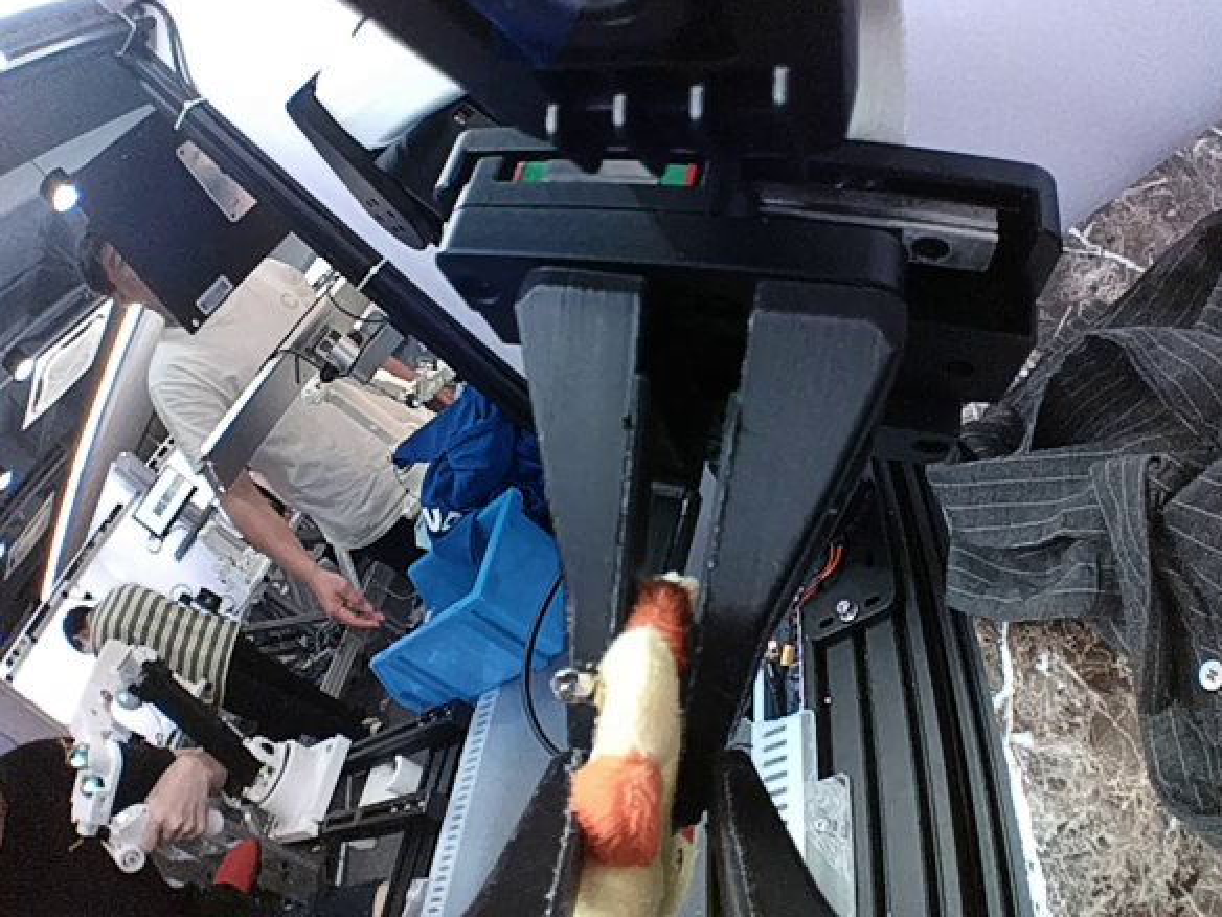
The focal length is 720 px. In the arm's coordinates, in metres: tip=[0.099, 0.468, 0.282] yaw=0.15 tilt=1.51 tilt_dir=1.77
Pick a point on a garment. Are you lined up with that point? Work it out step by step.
Garment: at (1145, 493)
Where the gripper would land if lowered straight down: (662, 784)
Offset right in the picture ≈ 0.112 m
Offset up in the picture ≈ 0.132 m
Picture right, in the arm's axes = (cos(yaw), sin(yaw)) = (cos(0.15), sin(0.15)) = (0.989, 0.149)
Picture up, in the arm's axes = (-sin(yaw), cos(yaw)) = (-0.149, 0.989)
Move = offset right * picture right + offset up * picture up = 0.112 * (0.989, 0.149) + 0.132 * (-0.149, 0.989) = (0.091, 0.147) m
Goal = tip + move = (0.099, 0.468) + (0.091, 0.147) = (0.190, 0.615) m
Distance to move = sqrt(0.091^2 + 0.147^2) = 0.173 m
Lined up (within 0.02 m)? 0.173 >= 0.02, so no
